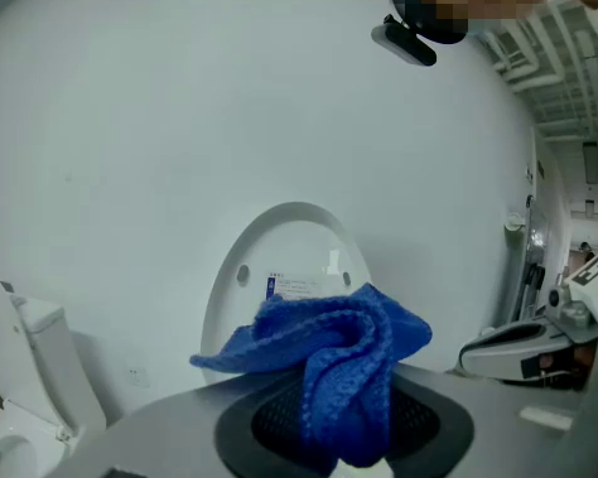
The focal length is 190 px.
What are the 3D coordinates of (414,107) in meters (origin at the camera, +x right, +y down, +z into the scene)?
(0.440, -0.558, 0.623)

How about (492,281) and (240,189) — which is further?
(492,281)

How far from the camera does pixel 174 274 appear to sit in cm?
49.2

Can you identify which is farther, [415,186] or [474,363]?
[415,186]

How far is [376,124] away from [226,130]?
486 millimetres

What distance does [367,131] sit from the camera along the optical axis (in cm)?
59.1

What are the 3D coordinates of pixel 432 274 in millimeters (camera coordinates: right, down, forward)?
(575, 144, 691)

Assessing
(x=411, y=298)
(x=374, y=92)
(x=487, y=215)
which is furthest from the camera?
(x=487, y=215)

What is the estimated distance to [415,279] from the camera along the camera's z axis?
672 mm

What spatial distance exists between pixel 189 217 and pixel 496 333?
0.646m

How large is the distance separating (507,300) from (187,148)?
6.866ft

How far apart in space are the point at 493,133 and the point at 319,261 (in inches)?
54.45

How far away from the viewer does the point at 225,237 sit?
1.701 feet

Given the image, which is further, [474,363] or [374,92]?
[374,92]

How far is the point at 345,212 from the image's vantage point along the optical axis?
59.1cm

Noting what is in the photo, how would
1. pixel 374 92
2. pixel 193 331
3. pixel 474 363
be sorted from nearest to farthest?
1. pixel 474 363
2. pixel 193 331
3. pixel 374 92

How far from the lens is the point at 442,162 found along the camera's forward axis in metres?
0.666

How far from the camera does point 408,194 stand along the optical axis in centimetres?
63.7

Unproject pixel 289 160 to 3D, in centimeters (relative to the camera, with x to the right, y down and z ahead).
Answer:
(-3.1, -22.7, 54.9)

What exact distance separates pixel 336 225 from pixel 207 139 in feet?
1.411

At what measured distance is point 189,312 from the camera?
0.490m

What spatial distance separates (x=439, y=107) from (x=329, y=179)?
0.687m

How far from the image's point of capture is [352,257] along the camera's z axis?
50.6cm
